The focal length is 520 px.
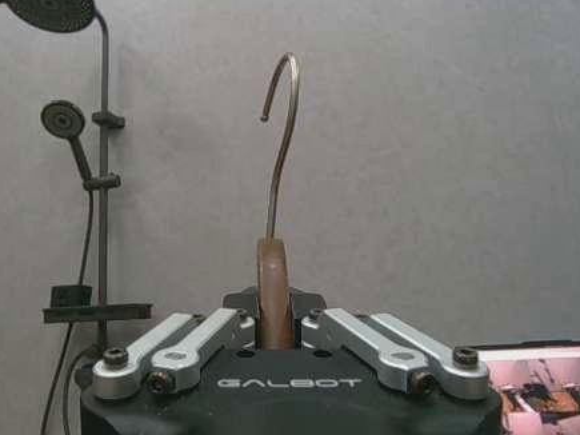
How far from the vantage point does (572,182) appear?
4.156 feet

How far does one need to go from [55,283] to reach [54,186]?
29.7 cm

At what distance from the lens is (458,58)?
1.359m

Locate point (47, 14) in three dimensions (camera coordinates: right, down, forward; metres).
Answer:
(-0.620, -0.521, 1.255)

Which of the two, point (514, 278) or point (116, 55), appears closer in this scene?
point (514, 278)

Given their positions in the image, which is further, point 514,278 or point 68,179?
point 68,179

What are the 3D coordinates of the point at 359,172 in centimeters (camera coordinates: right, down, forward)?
(17.7, -11.7, 136.8)

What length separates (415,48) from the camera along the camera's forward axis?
138.4 centimetres

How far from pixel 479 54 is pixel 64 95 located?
3.977 ft

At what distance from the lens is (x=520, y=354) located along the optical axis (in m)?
1.068

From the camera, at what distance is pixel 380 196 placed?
4.423ft

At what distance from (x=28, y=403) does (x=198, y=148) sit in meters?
0.872

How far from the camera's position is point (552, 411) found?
1.026 m

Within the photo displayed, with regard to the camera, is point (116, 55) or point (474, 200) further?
point (116, 55)

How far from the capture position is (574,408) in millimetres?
1025

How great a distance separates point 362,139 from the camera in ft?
4.522

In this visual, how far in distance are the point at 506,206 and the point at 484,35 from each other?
1.461 ft

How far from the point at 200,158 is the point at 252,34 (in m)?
0.394

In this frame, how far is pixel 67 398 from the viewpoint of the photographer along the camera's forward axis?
4.649 ft

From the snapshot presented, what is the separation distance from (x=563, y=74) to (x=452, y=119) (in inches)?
10.91

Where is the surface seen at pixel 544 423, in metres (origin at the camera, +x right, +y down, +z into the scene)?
(0.465, 0.377, 1.021)
